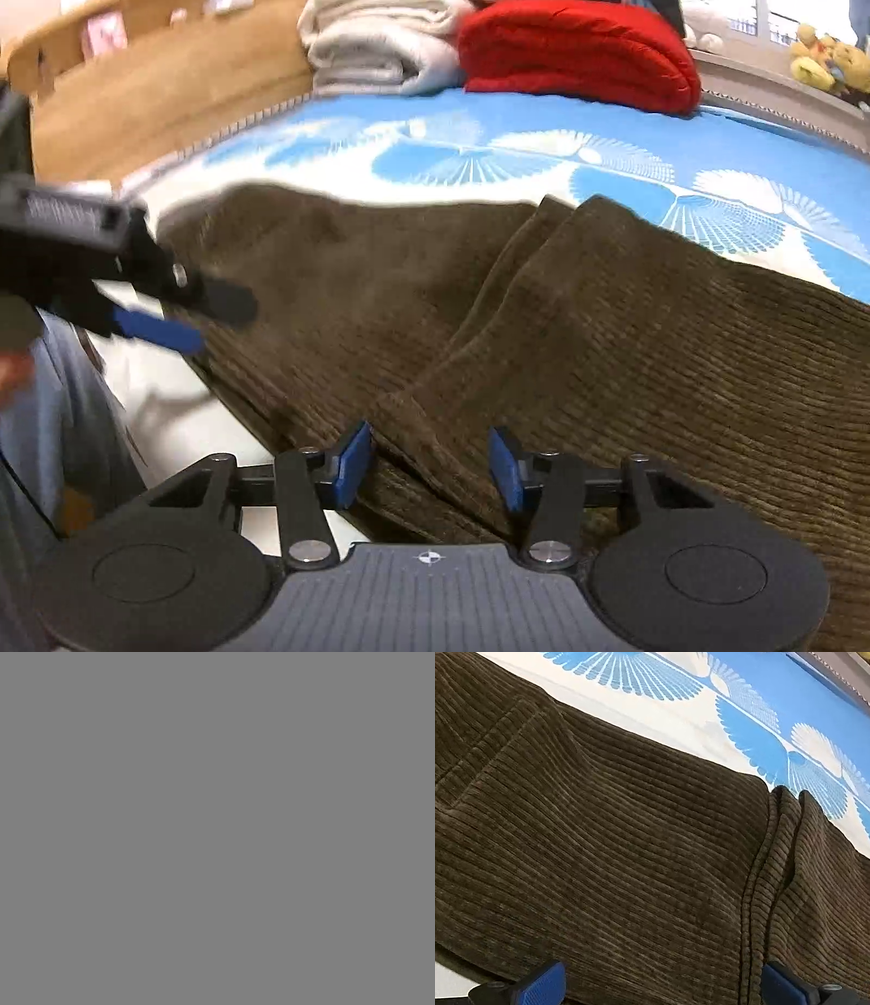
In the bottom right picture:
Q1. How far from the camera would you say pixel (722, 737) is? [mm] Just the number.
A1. 449

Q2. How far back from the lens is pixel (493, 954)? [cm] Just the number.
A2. 16.7

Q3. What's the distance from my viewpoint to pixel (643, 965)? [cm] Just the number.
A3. 20.7

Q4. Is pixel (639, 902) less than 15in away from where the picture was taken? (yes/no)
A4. yes

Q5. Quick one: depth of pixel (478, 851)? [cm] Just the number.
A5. 18.4

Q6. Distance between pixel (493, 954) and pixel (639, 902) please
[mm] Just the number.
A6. 99

